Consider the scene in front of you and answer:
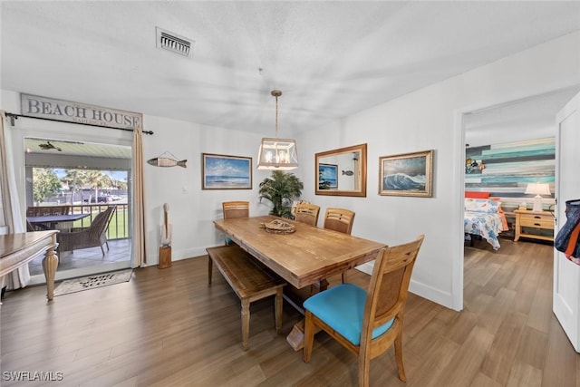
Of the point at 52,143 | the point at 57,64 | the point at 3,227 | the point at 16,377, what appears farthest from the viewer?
the point at 52,143

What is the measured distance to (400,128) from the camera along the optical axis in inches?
105

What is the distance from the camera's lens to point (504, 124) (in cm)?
374

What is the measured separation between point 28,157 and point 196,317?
315cm

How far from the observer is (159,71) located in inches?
81.4

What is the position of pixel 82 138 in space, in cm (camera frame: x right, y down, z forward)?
(-301, -80, 291)

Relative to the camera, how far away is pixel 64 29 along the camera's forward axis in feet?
4.98

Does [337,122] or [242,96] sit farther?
[337,122]

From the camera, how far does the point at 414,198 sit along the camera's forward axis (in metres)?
2.55

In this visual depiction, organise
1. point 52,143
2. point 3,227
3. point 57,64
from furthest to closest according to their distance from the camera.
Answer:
point 52,143, point 3,227, point 57,64

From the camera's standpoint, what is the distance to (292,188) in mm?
4328

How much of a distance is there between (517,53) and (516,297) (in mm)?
2631

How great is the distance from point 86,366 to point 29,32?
8.39 ft

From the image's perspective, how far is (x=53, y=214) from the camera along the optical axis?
117 inches

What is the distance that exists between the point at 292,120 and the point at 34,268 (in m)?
4.39

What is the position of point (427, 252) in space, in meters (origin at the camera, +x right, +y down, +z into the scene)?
(1.66, 0.71, 2.43)

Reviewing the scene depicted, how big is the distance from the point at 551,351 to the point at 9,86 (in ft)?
19.8

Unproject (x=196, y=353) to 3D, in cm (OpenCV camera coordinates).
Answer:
(-75, 128, 160)

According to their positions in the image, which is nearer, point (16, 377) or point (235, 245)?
point (16, 377)

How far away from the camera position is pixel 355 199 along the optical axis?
331 cm

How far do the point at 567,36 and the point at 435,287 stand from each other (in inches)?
98.4

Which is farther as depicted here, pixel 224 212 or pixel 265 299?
pixel 224 212

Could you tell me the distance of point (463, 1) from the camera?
1.30 meters
